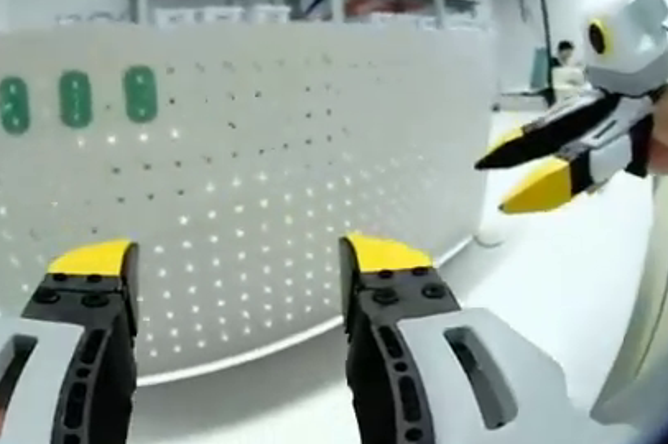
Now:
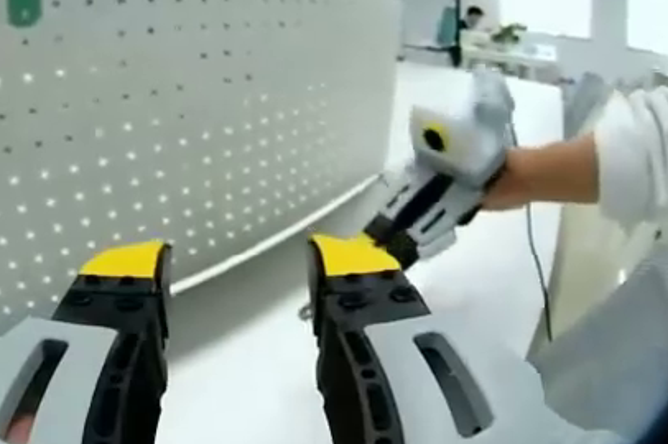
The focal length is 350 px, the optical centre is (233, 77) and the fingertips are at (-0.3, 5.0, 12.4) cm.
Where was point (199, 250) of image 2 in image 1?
[295, 301]
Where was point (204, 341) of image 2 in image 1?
[292, 399]
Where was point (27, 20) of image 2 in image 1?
[144, 117]
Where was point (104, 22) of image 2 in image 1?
[214, 116]
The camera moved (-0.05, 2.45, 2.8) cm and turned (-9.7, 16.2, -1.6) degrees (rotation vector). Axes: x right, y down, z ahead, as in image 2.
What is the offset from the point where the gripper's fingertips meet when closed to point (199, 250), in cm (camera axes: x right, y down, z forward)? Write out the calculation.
Same point in image 1: (295, 301)
Lens distortion: too large to triangulate
Estimated depth ≈ 35.1 cm
Right of the camera ≈ -3.7 cm
Down from the camera ≈ 19.1 cm
From the fingertips = (right, down, depth) - fingertips = (-3.7, 19.1, 35.1) - (-0.3, 5.0, 12.4) = (-3.4, 14.1, 22.7) cm
Is that point where the fingertips would close? no
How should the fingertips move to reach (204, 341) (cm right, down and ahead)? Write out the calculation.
Same point in image 1: (292, 399)
Lens distortion: too large to triangulate
Estimated depth ≈ 26.5 cm
Right of the camera ≈ -2.8 cm
Down from the camera ≈ 25.3 cm
From the fingertips = (right, down, depth) - fingertips = (-2.8, 25.3, 26.5) - (-0.3, 5.0, 12.4) = (-2.5, 20.3, 14.1) cm
Is that point where the fingertips would close? no
